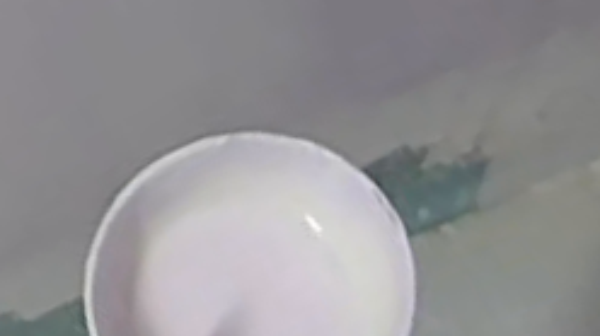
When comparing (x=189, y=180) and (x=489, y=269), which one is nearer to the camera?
(x=189, y=180)

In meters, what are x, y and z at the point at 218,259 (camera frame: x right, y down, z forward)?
(-0.037, 0.042, 0.653)

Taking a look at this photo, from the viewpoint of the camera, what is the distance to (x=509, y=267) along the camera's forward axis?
1.82m

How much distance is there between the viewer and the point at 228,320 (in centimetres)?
64.7

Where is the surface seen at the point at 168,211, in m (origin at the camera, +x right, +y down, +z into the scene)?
(-0.061, 0.020, 0.658)

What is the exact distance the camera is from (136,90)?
0.84 meters

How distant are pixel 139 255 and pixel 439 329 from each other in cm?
111.4

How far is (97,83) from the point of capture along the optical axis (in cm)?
81.8

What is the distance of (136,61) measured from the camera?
2.709 ft

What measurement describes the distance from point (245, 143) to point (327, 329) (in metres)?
0.09

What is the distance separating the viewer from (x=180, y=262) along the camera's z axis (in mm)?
655

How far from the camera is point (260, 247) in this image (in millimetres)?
653

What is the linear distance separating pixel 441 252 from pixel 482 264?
6.5 cm

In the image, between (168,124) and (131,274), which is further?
(168,124)

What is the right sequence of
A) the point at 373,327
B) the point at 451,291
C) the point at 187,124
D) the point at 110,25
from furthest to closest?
1. the point at 451,291
2. the point at 187,124
3. the point at 110,25
4. the point at 373,327

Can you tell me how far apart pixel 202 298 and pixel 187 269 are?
0.050ft

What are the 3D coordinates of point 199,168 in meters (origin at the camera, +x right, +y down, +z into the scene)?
(-0.046, 0.000, 0.658)

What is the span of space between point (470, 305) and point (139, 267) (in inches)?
45.82

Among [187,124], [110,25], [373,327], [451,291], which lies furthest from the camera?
[451,291]

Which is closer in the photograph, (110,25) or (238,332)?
(238,332)

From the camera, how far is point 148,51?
825 millimetres

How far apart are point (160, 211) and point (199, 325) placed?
0.06m

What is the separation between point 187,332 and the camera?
647 millimetres
